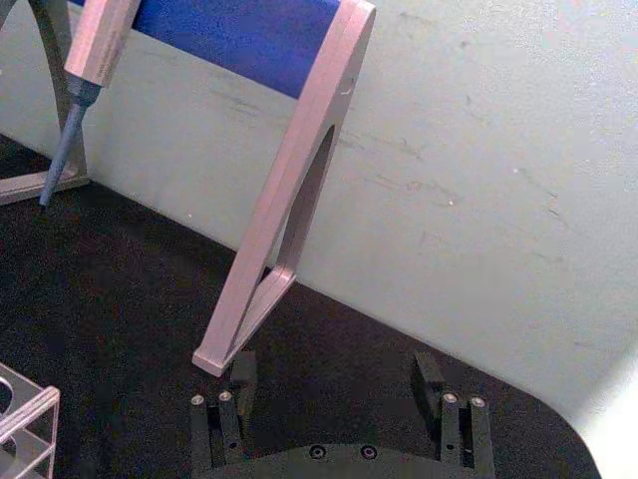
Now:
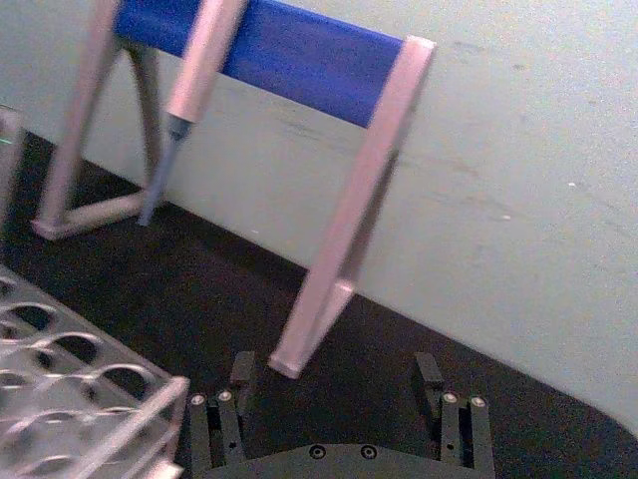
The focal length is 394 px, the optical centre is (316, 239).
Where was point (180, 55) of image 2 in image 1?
[83, 4]
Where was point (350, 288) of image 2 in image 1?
[288, 276]
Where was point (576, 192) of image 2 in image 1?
[520, 178]
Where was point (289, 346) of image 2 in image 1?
[215, 340]
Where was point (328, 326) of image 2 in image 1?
[262, 318]
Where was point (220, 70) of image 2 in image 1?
[130, 24]
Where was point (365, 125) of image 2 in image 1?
[298, 94]
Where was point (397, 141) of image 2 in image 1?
[333, 115]
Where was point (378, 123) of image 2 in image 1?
[311, 93]
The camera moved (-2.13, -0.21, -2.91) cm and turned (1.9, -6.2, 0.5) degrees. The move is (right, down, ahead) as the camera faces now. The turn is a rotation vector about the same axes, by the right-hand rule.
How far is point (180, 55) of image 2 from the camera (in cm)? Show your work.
Same point in image 1: (83, 4)
Lens distortion: small
Without the rotation = (83, 4) rotated by (-1.9, 6.2, -0.5) degrees = (139, 35)
Disparity in x = 139 − 180 = -41 px
Pixels from centre = 139 − 316 = -177 px
Depth = (focal length × move right − pixels from centre × move ahead) / disparity = (394 × (-2.13) − (-177) × (-2.91)) / (-41) = (-839.22 − 515.07) / (-41) = -1354.29 / (-41) = 33.0 cm
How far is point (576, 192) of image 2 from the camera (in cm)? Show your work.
Same point in image 1: (520, 178)
Lens distortion: small
Without the rotation = (520, 178) rotated by (-1.9, 6.2, -0.5) degrees = (576, 186)
Disparity in y = 186 − 192 = -6 px, too small to triangulate
Depth ≈ 36.9 cm
